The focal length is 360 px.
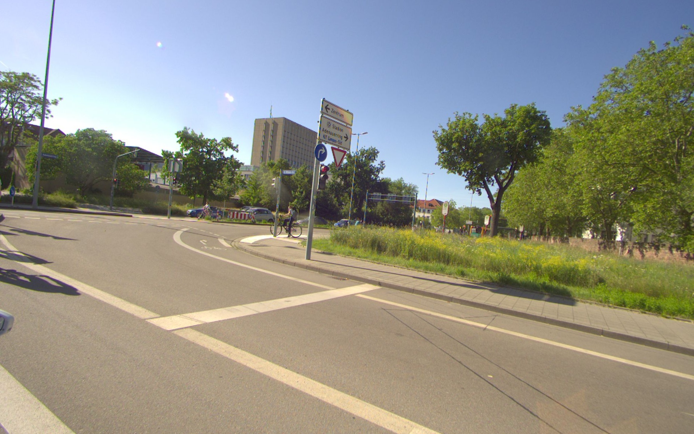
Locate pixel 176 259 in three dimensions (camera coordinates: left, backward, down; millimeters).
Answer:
(4762, -9848, 861)

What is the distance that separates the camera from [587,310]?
872 centimetres

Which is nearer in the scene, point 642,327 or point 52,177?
point 642,327

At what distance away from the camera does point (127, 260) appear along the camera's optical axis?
8.70 meters

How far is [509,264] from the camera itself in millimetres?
12381

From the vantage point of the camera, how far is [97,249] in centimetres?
969

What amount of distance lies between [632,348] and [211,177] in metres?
51.0

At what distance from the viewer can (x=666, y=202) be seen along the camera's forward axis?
29039mm

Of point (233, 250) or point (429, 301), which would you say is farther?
point (233, 250)

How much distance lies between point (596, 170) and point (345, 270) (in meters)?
31.1

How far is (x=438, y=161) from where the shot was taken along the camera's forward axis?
1037 inches

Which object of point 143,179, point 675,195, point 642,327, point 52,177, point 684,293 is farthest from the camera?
point 143,179

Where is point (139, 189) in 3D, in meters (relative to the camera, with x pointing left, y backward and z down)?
(27.43, -46.77, -4.69)

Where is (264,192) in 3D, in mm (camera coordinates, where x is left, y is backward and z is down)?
(16655, -70489, -6532)

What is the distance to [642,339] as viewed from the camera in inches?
268

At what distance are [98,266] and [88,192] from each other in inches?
2024

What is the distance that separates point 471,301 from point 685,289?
7113mm

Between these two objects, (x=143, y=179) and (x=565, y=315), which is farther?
(x=143, y=179)

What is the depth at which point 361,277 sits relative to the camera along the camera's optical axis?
10.1m

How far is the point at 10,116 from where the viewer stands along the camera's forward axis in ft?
175

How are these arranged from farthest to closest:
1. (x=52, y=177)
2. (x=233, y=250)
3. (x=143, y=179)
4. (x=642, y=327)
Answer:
(x=143, y=179)
(x=52, y=177)
(x=233, y=250)
(x=642, y=327)

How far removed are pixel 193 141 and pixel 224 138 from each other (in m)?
4.55

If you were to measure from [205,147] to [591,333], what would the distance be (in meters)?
56.6
